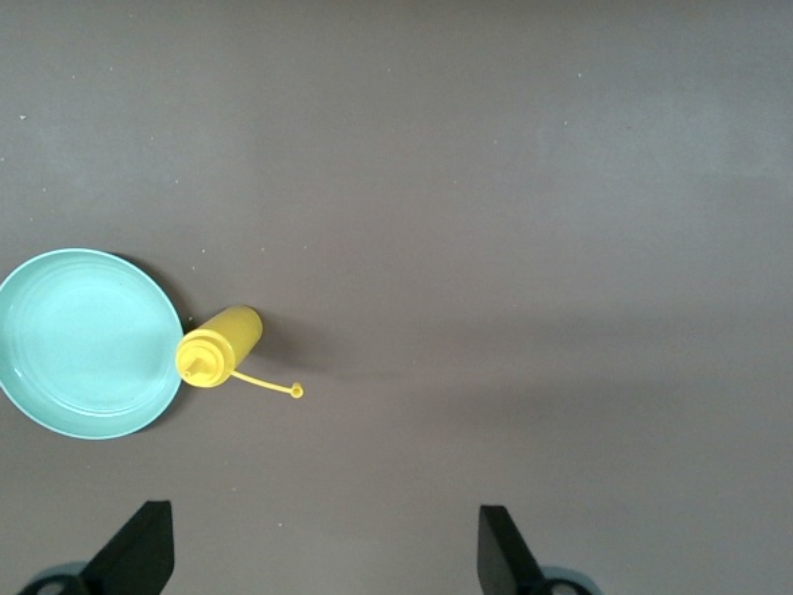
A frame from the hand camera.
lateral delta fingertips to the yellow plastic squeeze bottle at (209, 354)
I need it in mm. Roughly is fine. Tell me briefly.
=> About 108 mm left.
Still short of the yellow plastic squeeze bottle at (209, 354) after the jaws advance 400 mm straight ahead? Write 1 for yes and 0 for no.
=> 0
